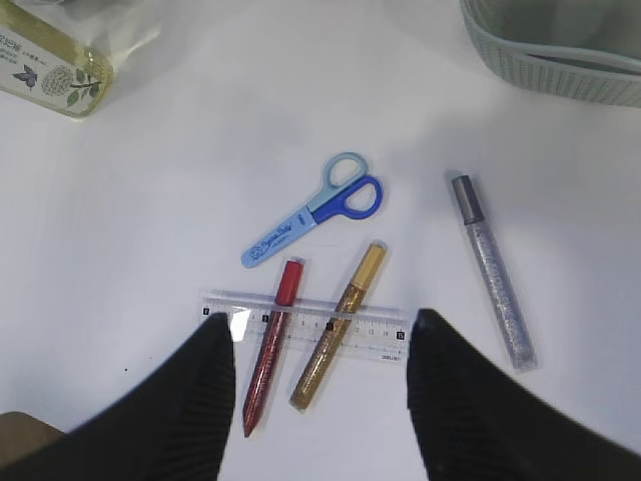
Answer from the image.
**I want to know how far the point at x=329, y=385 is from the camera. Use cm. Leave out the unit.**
35.3

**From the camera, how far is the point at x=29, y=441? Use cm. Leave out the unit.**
43.3

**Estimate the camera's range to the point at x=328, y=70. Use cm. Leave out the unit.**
38.3

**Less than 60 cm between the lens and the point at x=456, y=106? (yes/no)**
Yes

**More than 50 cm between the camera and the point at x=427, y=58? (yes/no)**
No

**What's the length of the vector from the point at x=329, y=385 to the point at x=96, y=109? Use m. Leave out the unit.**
0.323

